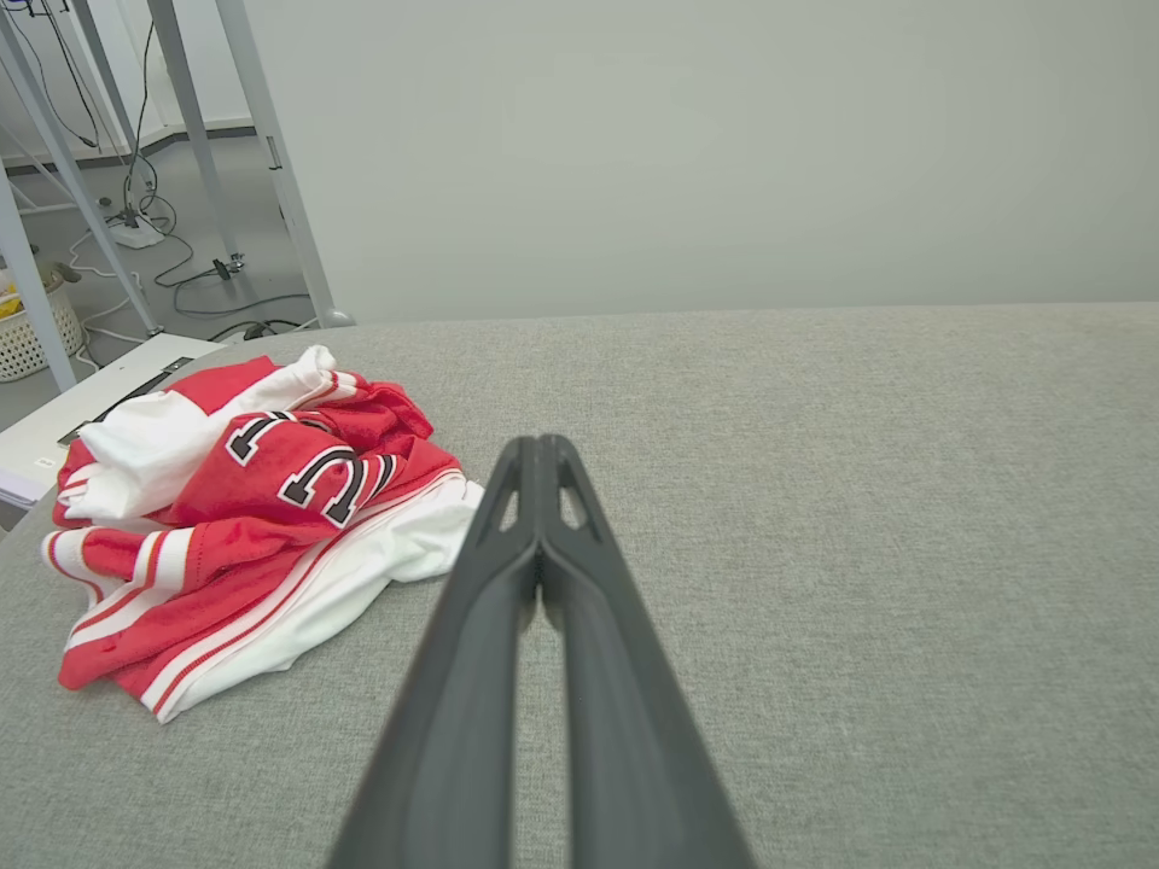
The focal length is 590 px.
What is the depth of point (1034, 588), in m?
0.232
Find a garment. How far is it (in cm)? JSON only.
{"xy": [266, 496], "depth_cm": 24.6}
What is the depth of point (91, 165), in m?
2.443
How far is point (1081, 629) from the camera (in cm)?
21.7
